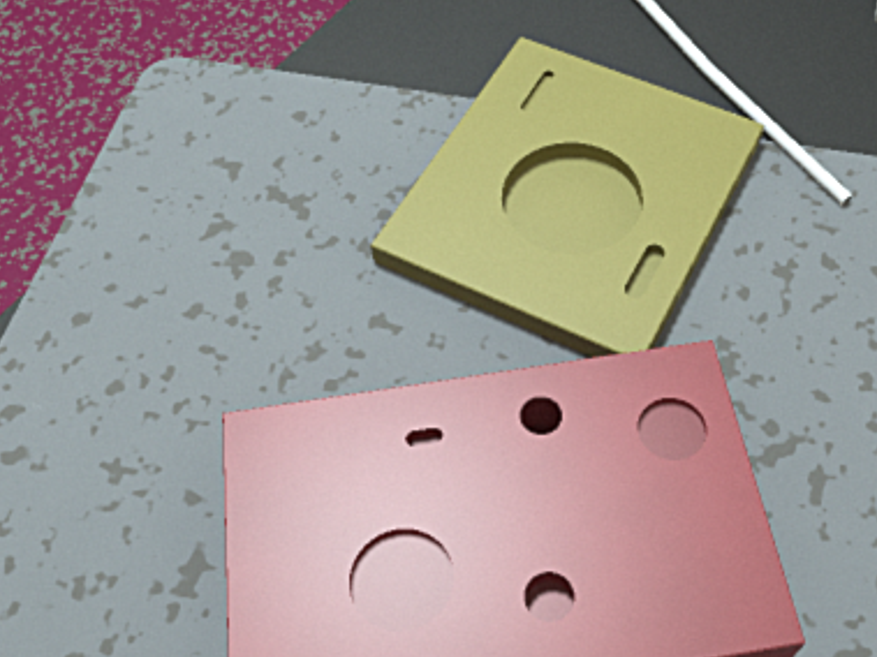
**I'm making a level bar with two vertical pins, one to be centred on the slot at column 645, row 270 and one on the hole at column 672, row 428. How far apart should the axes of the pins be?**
approximately 2.8 inches

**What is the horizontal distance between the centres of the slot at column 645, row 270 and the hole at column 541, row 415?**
approximately 3.0 inches

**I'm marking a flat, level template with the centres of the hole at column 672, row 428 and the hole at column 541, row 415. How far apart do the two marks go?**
approximately 1.6 inches

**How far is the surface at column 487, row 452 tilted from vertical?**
approximately 90 degrees

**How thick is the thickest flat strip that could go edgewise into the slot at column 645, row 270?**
approximately 0.3 inches

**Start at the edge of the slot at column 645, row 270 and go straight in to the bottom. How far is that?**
approximately 0.2 inches

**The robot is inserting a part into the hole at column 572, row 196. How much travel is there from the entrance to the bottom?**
approximately 0.3 inches

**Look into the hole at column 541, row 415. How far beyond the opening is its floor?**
approximately 0.8 inches

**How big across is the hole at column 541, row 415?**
approximately 0.5 inches

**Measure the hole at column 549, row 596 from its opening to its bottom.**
approximately 0.4 inches

